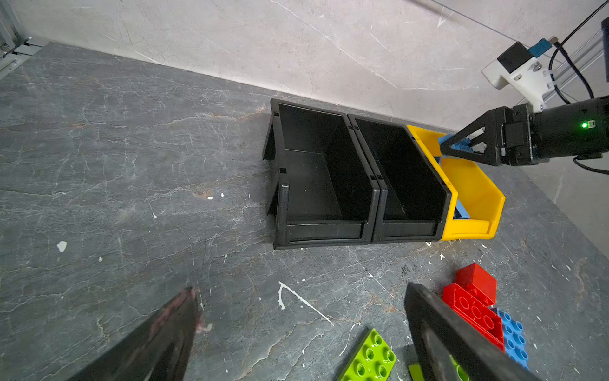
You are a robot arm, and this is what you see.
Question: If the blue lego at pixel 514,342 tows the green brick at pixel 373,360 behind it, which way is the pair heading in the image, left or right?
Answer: Right.

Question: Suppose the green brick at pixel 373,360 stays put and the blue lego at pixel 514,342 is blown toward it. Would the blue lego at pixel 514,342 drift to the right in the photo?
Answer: No.

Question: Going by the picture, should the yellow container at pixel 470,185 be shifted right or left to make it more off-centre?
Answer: Right.

